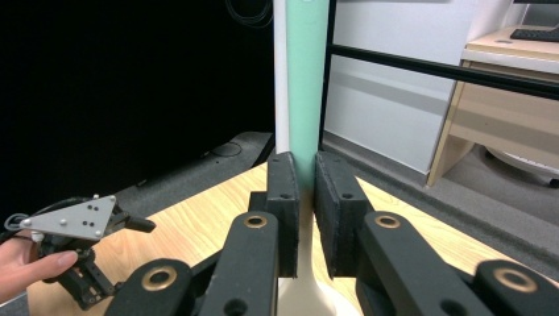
Measured from the camera, the spot at (475, 196) is one hundred forty-five centimetres away.
The teal handle @ (306, 84) has a depth from the camera of nine centimetres.
The distance separating the teal handle @ (306, 84) and the spot at (145, 171) is roughly one hundred fifty-eight centimetres.
Of the two, the spot at (417, 63) and the spot at (160, 158), the farther is the spot at (160, 158).
The distance between the lens and the spot at (87, 181) is one hundred thirty-one centimetres.
